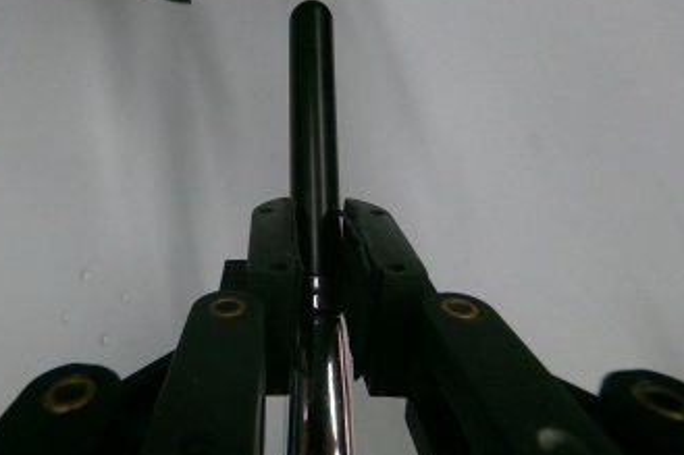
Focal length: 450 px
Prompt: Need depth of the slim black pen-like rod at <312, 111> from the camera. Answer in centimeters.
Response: 9.5 cm.

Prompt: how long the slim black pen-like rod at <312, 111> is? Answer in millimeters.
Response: 59 mm.

